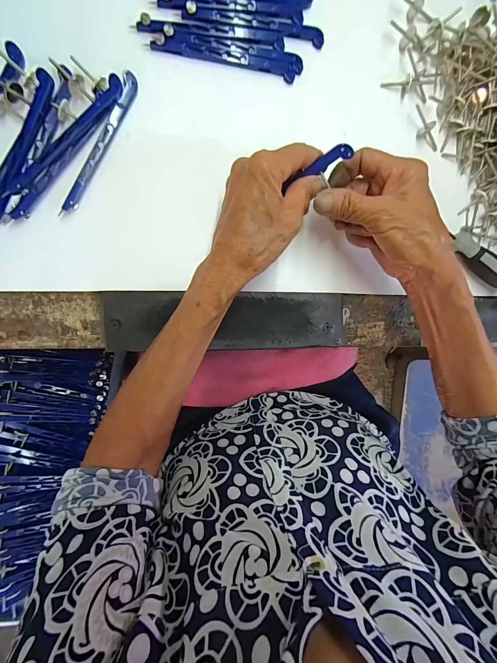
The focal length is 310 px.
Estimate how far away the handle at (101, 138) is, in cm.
24.8
